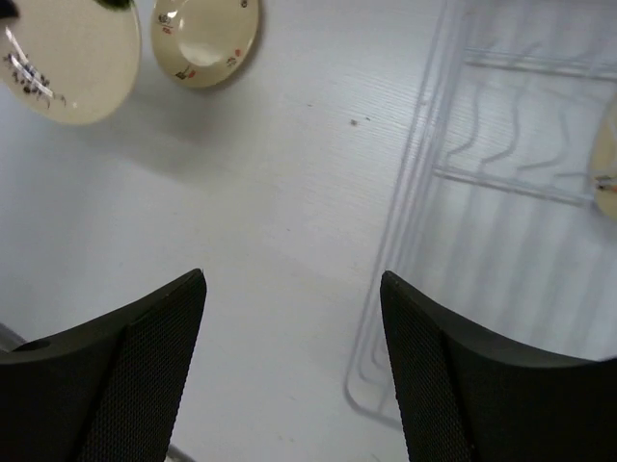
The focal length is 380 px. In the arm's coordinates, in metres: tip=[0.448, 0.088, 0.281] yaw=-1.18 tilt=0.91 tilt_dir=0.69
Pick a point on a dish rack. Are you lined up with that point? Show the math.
Dish rack: pixel (497, 231)
Where the gripper would land if lowered vertically: (391, 246)
Gap right in the picture ≈ 0.102 m
Gap up in the picture ≈ 0.017 m
Picture right, in the arm's axes = (cos(yaw), sin(yaw)) = (cos(-1.18), sin(-1.18)) = (0.381, -0.925)
Picture up, in the arm's axes = (-sin(yaw), cos(yaw)) = (0.925, 0.381)
Move = gap right × picture right + gap up × picture up = 0.102 × (0.381, -0.925) + 0.017 × (0.925, 0.381) = (0.055, -0.088) m
Goal = tip + move = (0.448, 0.088) + (0.055, -0.088) = (0.503, 0.000) m
Distance to move = √(0.055² + (-0.088)²) = 0.104 m
Lined up (within 0.02 m)? 0.104 ≥ 0.02, so no
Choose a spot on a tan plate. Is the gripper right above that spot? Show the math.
Tan plate: pixel (202, 38)
Where the gripper would land if lowered vertically: (391, 246)
Gap right in the picture ≈ -0.229 m
Gap up in the picture ≈ 0.249 m
Picture right, in the arm's axes = (cos(yaw), sin(yaw)) = (cos(-1.18), sin(-1.18)) = (0.381, -0.925)
Picture up, in the arm's axes = (-sin(yaw), cos(yaw)) = (0.925, 0.381)
Move = gap right × picture right + gap up × picture up = -0.229 × (0.381, -0.925) + 0.249 × (0.925, 0.381) = (0.143, 0.307) m
Goal = tip + move = (0.448, 0.088) + (0.143, 0.307) = (0.591, 0.395) m
Distance to move = √(0.143² + 0.307²) = 0.339 m
Lined up (within 0.02 m)? 0.339 ≥ 0.02, so no
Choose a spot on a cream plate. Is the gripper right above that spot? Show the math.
Cream plate: pixel (71, 52)
Where the gripper would land if lowered vertically: (391, 246)
Gap right in the picture ≈ -0.264 m
Gap up in the picture ≈ 0.175 m
Picture right, in the arm's axes = (cos(yaw), sin(yaw)) = (cos(-1.18), sin(-1.18)) = (0.381, -0.925)
Picture up, in the arm's axes = (-sin(yaw), cos(yaw)) = (0.925, 0.381)
Move = gap right × picture right + gap up × picture up = -0.264 × (0.381, -0.925) + 0.175 × (0.925, 0.381) = (0.061, 0.311) m
Goal = tip + move = (0.448, 0.088) + (0.061, 0.311) = (0.509, 0.399) m
Distance to move = √(0.061² + 0.311²) = 0.317 m
Lined up (within 0.02 m)? 0.317 ≥ 0.02, so no
